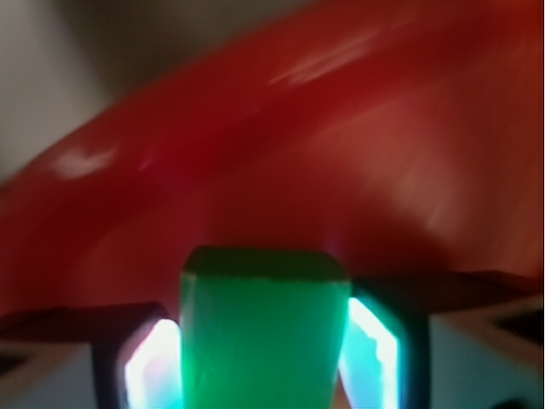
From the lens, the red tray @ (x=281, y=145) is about 2.7 inches away.
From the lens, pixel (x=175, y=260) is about 2.9 inches away.
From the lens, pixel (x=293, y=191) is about 2.7 inches away.
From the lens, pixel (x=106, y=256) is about 2.9 inches away.
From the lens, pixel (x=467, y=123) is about 2.6 inches away.
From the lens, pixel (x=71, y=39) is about 2.5 inches away.
